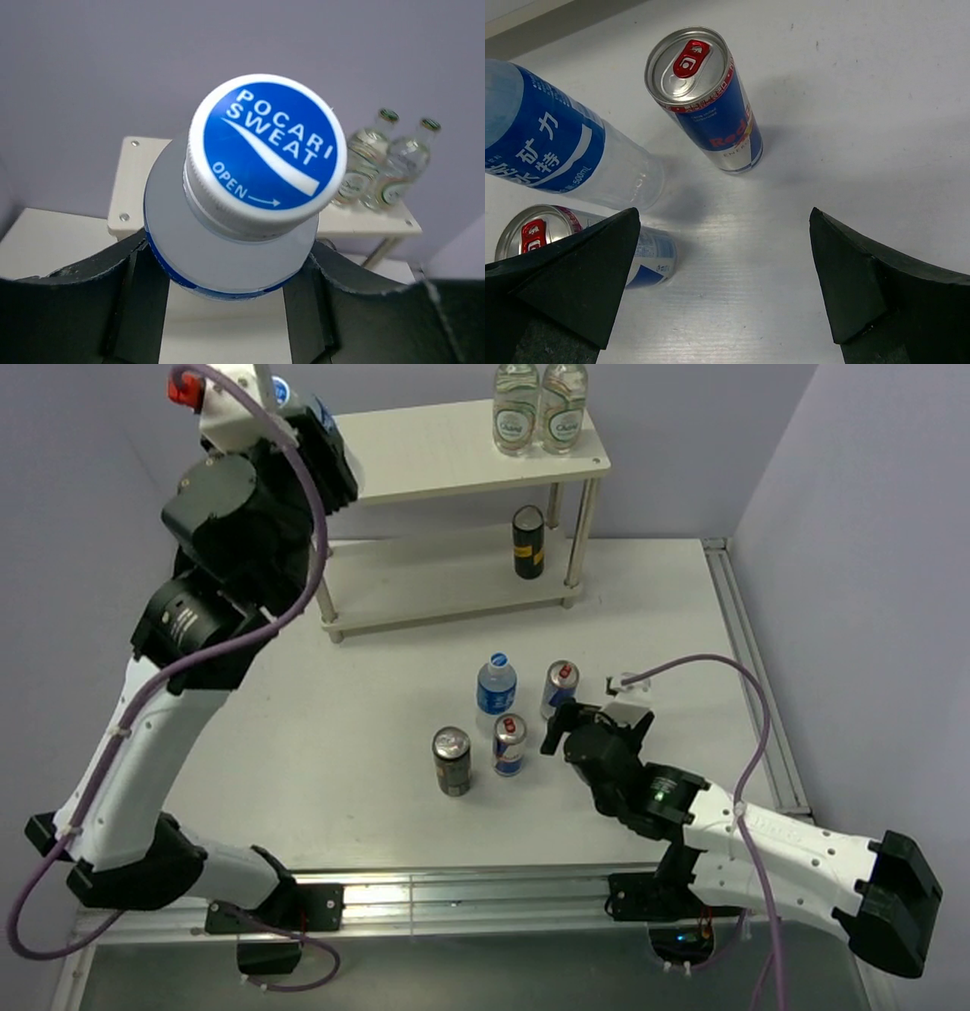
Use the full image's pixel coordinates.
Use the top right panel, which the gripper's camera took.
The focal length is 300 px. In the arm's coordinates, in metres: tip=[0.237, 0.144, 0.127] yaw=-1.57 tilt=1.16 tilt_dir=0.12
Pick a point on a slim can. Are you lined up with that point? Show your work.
Slim can: pixel (704, 99)
Where the gripper would land, going straight down: (766, 237)
Gap right in the image ≈ -0.009 m
Gap up in the image ≈ 0.063 m
Image right, in the arm's axes = (cos(yaw), sin(yaw)) = (cos(-1.57), sin(-1.57)) = (0.001, -1.000)
Image up, in the arm's axes = (-sin(yaw), cos(yaw)) = (1.000, 0.001)
Move = gap right × image right + gap up × image up = -0.009 × (0.001, -1.000) + 0.063 × (1.000, 0.001) = (0.063, 0.009) m
Target = tip + move = (0.237, 0.144) + (0.063, 0.009) = (0.300, 0.153) m
Distance to move = √(0.063² + 0.009²) = 0.064 m
Lined up (within 0.02 m)? 0.064 ≥ 0.02, so no
